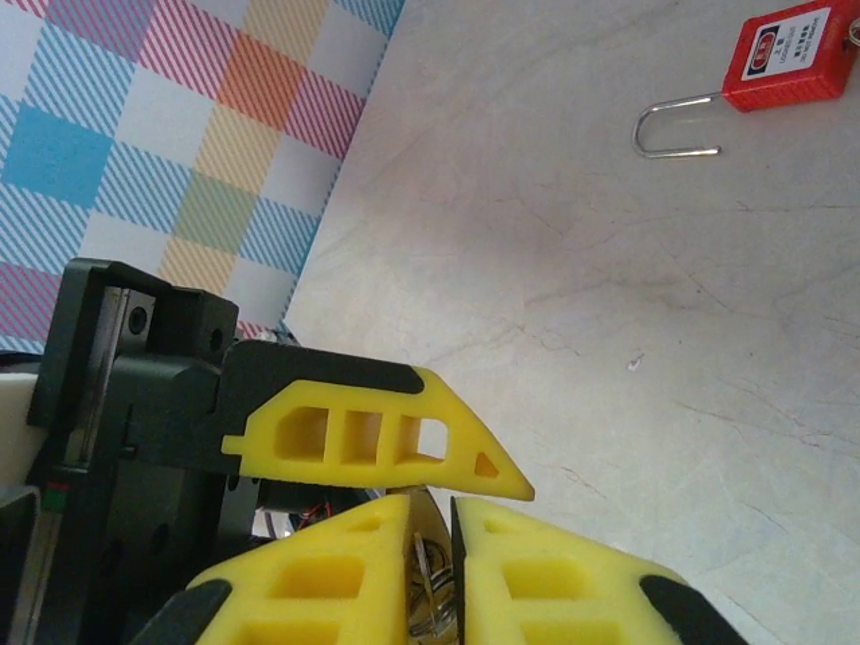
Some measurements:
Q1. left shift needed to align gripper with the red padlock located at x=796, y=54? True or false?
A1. False

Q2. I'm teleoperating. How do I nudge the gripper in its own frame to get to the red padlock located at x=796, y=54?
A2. 16.2 centimeters to the right, then 7.7 centimeters up, then 19.3 centimeters forward

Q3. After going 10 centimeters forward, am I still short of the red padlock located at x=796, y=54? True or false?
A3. True

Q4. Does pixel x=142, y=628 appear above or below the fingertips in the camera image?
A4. Below

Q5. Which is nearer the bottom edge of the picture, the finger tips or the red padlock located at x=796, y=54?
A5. The finger tips

